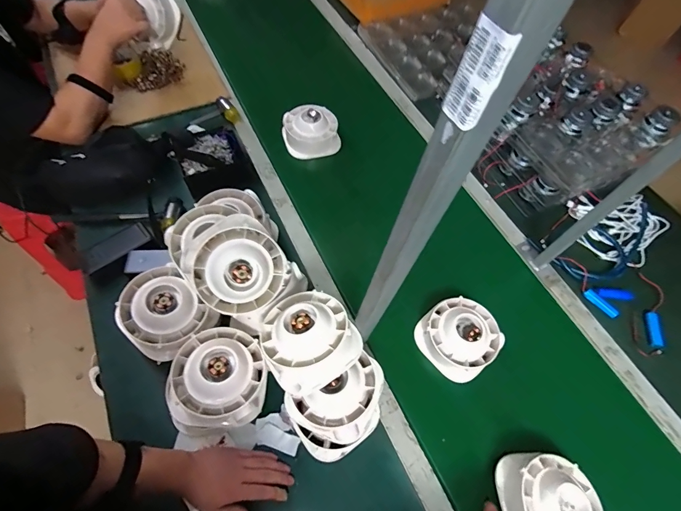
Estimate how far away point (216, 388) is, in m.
0.490
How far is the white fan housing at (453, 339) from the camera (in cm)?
64.0
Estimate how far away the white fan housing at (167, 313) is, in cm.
56.8
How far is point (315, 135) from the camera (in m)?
0.839
